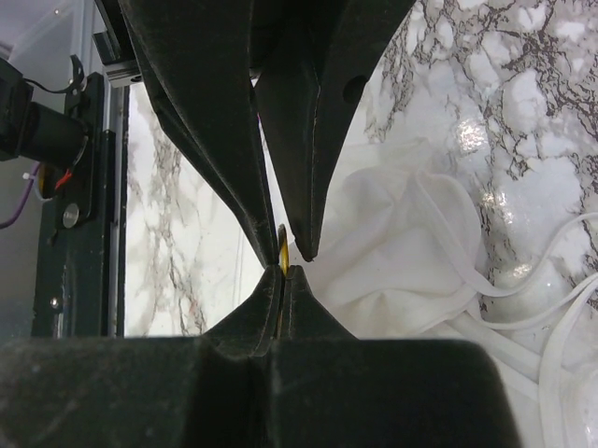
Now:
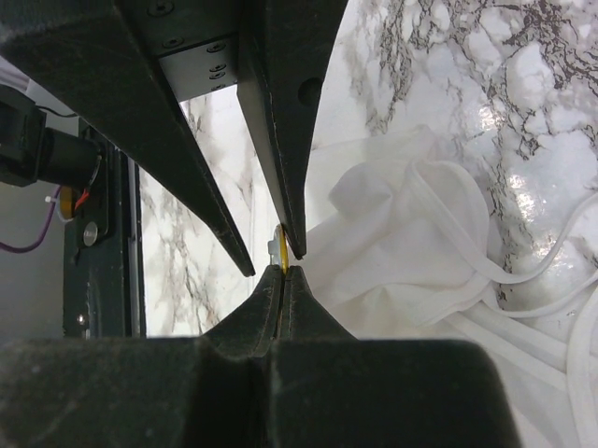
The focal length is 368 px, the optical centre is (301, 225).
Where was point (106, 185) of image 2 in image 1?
[91, 167]
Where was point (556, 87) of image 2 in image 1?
[548, 114]
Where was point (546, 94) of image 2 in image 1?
[538, 120]
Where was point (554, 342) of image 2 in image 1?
[528, 353]
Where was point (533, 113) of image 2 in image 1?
[525, 136]
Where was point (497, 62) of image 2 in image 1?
[495, 84]
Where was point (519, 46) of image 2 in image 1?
[517, 71]
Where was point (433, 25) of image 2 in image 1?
[436, 42]
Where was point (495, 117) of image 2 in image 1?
[489, 136]
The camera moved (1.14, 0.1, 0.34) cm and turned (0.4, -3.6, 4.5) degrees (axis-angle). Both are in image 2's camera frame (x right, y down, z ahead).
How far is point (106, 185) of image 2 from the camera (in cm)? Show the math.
Match in image 1: (91, 167)
Lens distortion: small
Without the rotation = (91, 167) rotated by (-0.4, 3.6, -4.5) degrees = (117, 187)
Disparity in x = 117 − 106 = 11 px
Pixels from centre = 117 − 301 = -184 px
Depth = (focal length × move right − pixels from centre × move ahead) / disparity = (368 × 1.14 − (-184) × 0.34) / 11 = (419.52 − (-62.56)) / 11 = 482.08 / 11 = 43.8 cm
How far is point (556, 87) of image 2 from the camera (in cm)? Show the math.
Match in image 1: (548, 114)
Lens distortion: small
Without the rotation = (548, 114) rotated by (-0.4, 3.6, -4.5) degrees = (572, 91)
Disparity in x = 572 − 556 = 16 px
Pixels from centre = 572 − 301 = 271 px
Depth = (focal length × move right − pixels from centre × move ahead) / disparity = (368 × 1.14 − 271 × 0.34) / 16 = (419.52 − 92.14) / 16 = 327.38 / 16 = 20.5 cm
